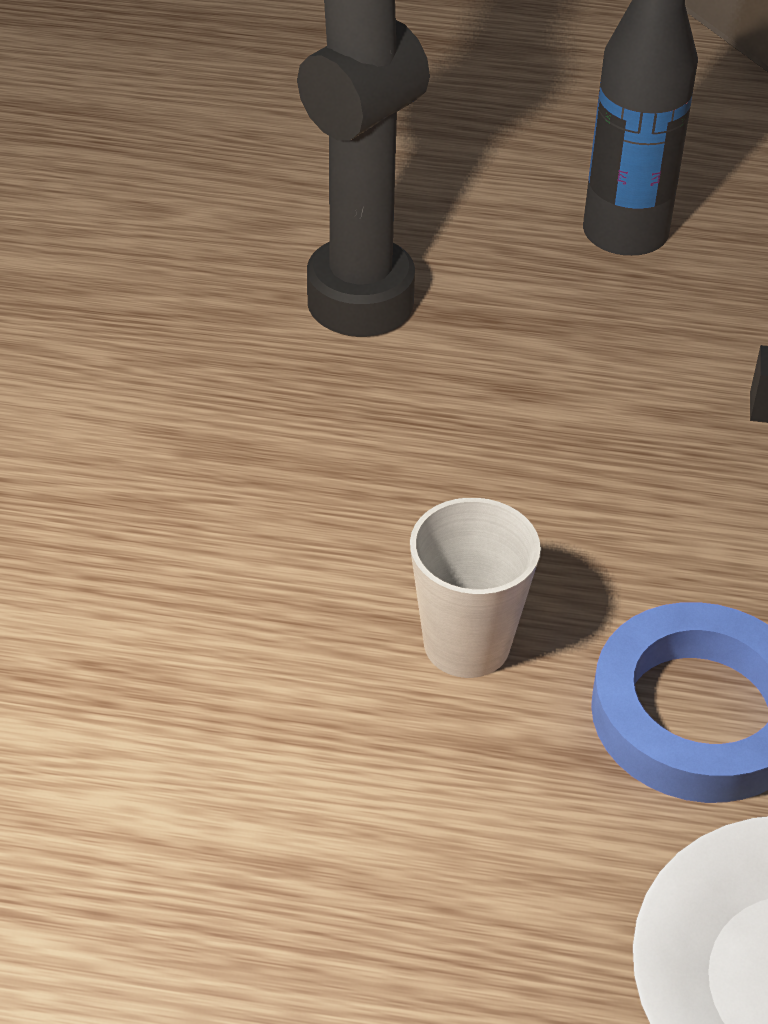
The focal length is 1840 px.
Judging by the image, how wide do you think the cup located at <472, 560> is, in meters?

0.058 m.

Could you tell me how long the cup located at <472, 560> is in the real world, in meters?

0.098 m.

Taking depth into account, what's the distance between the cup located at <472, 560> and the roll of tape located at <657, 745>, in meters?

0.145 m.

